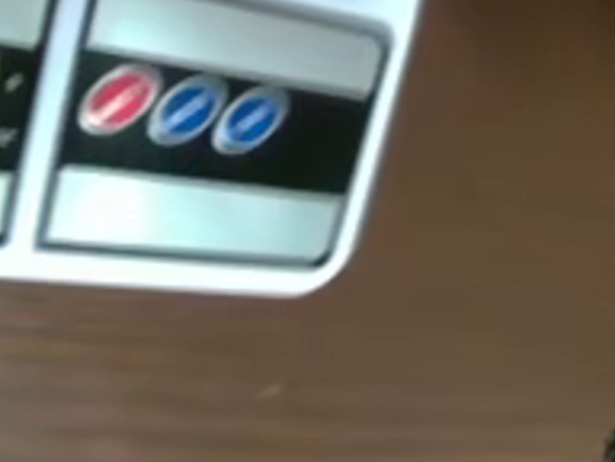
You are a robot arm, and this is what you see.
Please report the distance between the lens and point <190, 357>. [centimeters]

24.1 cm

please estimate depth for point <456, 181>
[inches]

10.6 in

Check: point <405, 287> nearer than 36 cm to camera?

Yes

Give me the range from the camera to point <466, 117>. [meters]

0.265 m

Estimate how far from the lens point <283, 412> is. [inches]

10.1 in

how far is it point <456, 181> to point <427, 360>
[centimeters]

4.8 cm

